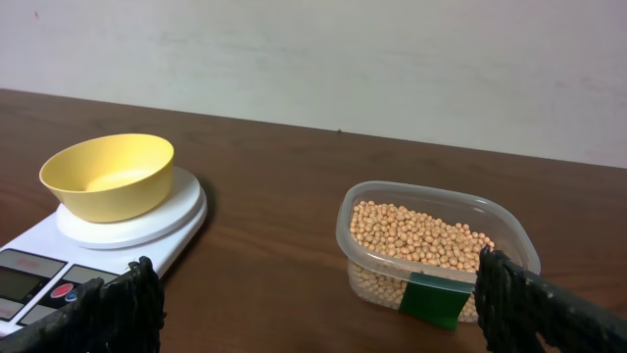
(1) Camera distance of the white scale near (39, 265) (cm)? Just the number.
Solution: 27.9
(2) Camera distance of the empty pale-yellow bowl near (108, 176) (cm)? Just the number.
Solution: 35.8
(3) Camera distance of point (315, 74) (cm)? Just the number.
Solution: 57.9
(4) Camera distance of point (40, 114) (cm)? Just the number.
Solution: 62.3
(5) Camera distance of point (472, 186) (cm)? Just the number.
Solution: 47.5
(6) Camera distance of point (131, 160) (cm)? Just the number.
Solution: 36.5
